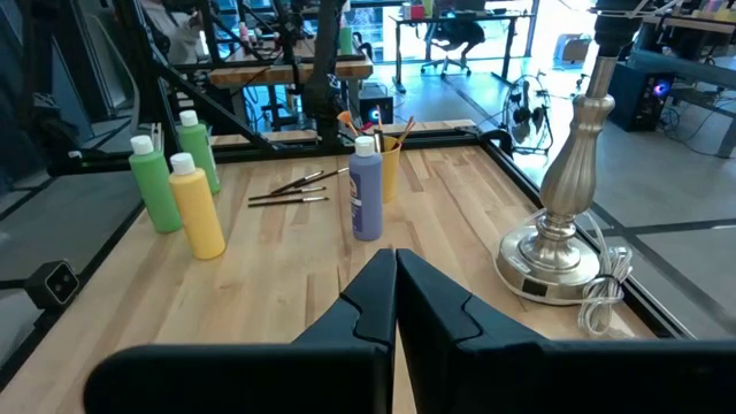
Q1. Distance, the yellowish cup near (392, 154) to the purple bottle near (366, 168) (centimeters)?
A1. 12.3 cm.

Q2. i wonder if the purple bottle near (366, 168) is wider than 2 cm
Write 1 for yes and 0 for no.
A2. 1

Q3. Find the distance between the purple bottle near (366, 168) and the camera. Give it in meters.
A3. 0.526 m.

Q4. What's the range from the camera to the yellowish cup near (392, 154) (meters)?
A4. 0.636 m.

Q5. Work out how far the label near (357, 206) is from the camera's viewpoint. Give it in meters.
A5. 0.570 m.

